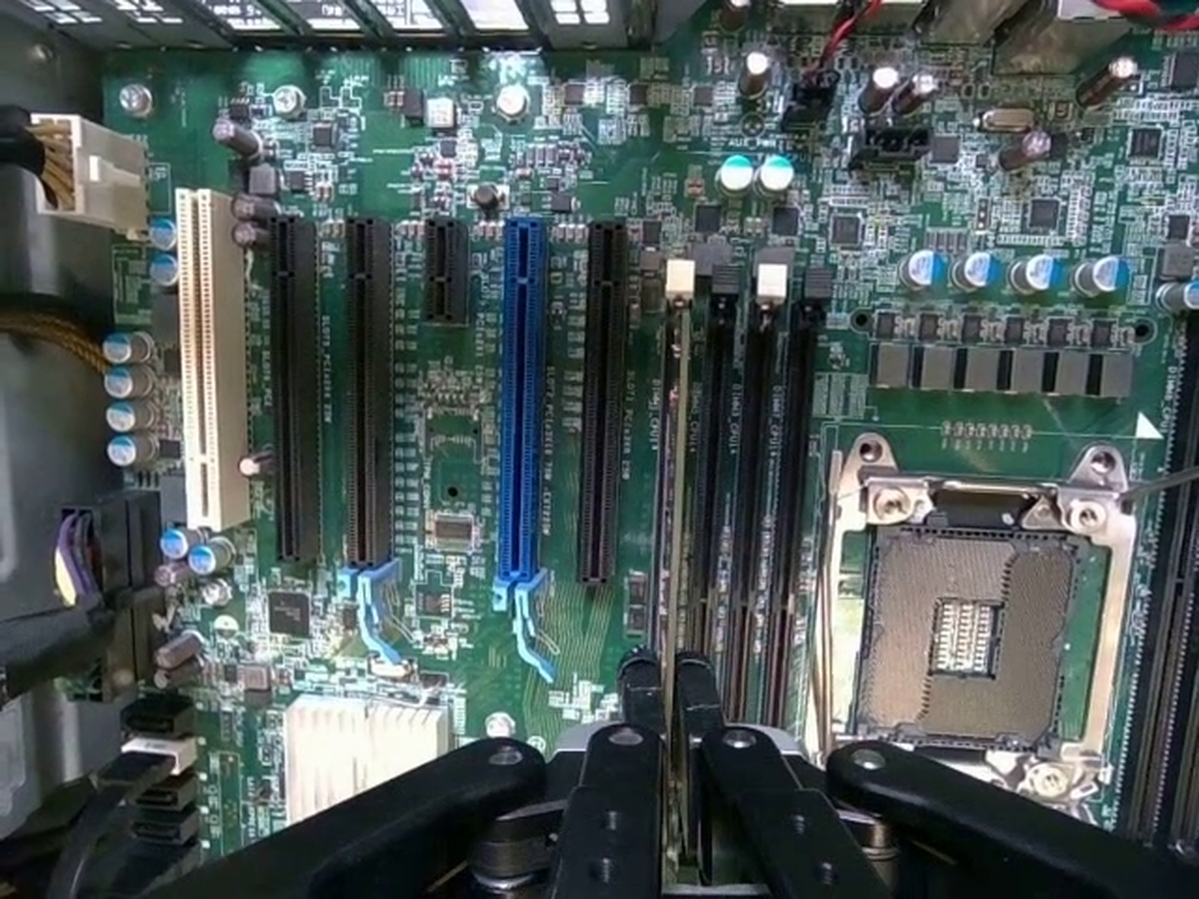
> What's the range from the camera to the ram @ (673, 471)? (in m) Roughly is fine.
0.19m.
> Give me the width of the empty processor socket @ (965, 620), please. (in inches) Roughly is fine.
2in.
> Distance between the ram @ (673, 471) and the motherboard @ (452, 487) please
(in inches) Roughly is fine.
2in.
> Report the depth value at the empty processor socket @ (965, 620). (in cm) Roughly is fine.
19cm.
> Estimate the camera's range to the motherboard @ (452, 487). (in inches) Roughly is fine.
8in.
